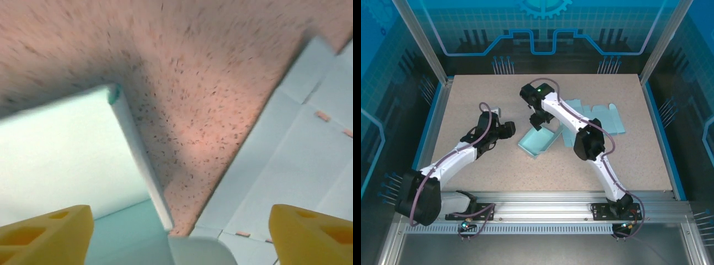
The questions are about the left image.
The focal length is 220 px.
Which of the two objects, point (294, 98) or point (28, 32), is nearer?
point (28, 32)

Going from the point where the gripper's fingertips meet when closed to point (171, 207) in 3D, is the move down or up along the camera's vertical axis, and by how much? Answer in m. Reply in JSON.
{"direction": "down", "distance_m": 0.032}

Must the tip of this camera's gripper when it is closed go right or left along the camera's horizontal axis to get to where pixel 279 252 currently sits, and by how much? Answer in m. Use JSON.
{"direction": "right", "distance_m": 0.040}

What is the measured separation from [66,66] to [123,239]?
125 mm

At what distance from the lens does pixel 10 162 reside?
0.148 metres

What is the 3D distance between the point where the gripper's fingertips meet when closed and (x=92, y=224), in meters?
0.040

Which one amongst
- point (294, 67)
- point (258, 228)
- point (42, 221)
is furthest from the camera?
point (258, 228)

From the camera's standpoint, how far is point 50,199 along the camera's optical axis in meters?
0.165

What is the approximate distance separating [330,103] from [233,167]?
0.356ft

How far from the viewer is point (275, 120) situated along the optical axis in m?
0.191

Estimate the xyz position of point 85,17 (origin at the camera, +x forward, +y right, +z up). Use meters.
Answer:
(0.130, -0.056, 0.072)

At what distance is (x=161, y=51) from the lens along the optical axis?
0.148 metres

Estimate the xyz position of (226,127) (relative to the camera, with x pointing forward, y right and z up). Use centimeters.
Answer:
(18.2, 4.1, 0.6)

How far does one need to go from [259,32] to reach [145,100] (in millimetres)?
99

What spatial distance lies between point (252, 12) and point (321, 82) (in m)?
0.089

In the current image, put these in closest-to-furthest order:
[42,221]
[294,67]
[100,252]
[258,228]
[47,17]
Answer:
[42,221] → [47,17] → [100,252] → [294,67] → [258,228]

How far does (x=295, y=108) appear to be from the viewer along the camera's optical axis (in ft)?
0.627

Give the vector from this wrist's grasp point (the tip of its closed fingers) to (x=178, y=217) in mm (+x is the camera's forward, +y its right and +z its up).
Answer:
(111, 0, -44)

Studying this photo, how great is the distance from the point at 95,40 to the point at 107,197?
0.119 metres

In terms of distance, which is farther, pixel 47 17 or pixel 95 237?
pixel 95 237

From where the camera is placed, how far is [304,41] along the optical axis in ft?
0.562

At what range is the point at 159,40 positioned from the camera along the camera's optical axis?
14.5cm

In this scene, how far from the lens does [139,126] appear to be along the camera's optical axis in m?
0.163

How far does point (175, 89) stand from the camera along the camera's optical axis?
15.9 centimetres

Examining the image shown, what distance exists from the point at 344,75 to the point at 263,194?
0.133 metres

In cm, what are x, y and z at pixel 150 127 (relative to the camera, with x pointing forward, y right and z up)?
(16.5, -2.1, 0.6)

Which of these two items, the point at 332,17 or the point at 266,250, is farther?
the point at 266,250
